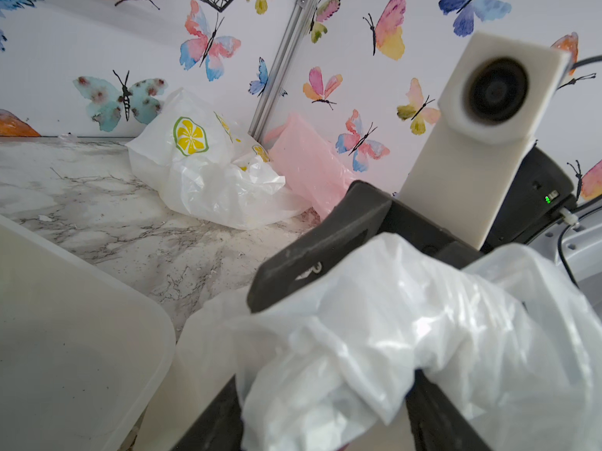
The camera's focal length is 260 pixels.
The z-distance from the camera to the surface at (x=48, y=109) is 44.4 centimeters.
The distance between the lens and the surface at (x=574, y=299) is 7.1 centimeters.
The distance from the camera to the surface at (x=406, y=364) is 6.1 centimeters.
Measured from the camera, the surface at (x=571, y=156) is 49.5 centimeters away.
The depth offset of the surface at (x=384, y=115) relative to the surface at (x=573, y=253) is 47.7 centimeters.
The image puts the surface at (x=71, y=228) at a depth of 34.7 centimeters.
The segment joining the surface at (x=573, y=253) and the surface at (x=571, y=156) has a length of 48.6 centimeters.
